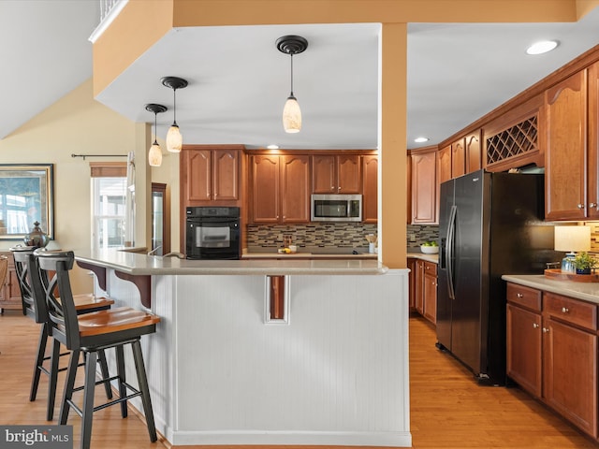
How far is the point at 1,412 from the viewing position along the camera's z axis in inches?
84.7

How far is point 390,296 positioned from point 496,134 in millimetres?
2269

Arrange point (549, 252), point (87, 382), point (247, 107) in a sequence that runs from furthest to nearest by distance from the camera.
1. point (247, 107)
2. point (549, 252)
3. point (87, 382)

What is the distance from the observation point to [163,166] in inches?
225

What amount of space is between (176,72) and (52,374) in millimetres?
2061

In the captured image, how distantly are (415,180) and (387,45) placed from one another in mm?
3080

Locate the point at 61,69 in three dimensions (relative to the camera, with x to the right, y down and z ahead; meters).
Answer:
(-3.20, -2.08, 4.62)

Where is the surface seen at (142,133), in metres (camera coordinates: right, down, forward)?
(-1.56, -0.91, 3.42)

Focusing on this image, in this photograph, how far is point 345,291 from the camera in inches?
72.5

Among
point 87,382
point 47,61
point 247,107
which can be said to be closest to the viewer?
point 87,382

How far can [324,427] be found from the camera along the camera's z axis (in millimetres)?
1850

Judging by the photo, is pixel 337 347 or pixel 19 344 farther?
pixel 19 344

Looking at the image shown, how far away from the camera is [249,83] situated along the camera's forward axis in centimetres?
254

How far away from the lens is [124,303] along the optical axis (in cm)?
236

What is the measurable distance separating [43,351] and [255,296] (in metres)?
1.65

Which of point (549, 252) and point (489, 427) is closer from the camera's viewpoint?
point (489, 427)

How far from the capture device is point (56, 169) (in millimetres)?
5062

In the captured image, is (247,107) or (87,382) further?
(247,107)

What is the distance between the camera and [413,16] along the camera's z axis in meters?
1.82

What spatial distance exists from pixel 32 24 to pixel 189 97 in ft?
8.38

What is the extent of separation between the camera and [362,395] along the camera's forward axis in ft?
6.07

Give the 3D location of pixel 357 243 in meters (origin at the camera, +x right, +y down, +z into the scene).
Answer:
(0.85, 0.28, 5.08)

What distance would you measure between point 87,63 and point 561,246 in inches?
234
